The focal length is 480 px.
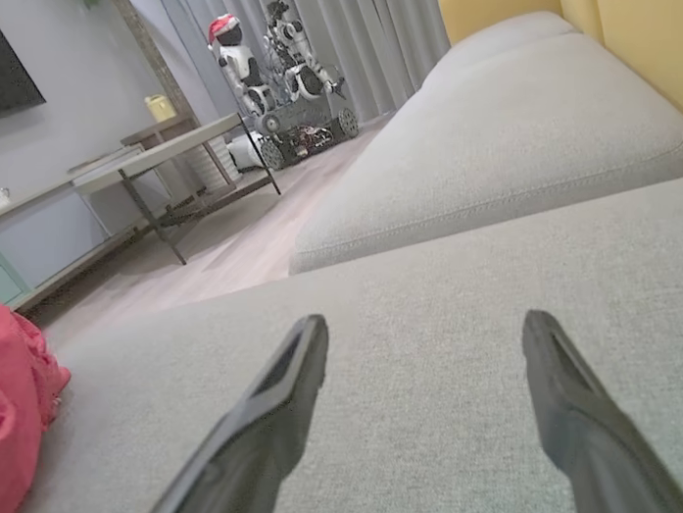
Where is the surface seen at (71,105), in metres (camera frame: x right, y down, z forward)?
(-1.508, -0.846, 3.025)

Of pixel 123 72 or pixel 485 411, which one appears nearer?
pixel 485 411

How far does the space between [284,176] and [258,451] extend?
3124 mm

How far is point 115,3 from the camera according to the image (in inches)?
130.51

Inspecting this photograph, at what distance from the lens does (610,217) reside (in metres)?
0.312

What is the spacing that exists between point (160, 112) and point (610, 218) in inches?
128.41

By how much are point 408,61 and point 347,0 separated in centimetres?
58.1

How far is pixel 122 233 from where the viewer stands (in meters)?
2.711

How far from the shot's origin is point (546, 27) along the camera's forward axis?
1661mm

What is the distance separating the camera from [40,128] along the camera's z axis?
2.839 meters

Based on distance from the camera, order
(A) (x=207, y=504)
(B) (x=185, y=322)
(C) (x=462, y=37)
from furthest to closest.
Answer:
(C) (x=462, y=37)
(B) (x=185, y=322)
(A) (x=207, y=504)

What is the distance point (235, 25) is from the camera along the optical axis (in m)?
3.652

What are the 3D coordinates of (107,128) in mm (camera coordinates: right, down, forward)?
(-1388, -764, 3192)

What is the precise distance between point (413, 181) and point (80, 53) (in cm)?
321.1

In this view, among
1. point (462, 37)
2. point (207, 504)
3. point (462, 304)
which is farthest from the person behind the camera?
point (462, 37)

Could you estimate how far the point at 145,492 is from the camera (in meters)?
0.266

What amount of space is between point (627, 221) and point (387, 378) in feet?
0.623

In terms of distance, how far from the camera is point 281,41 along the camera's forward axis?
3.453 m

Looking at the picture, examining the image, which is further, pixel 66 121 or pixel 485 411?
pixel 66 121

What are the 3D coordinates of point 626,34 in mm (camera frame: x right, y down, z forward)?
(574, -452, 924)

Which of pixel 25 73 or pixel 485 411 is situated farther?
pixel 25 73

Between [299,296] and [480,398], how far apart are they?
0.231 m

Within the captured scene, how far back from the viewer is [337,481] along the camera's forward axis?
20.9cm
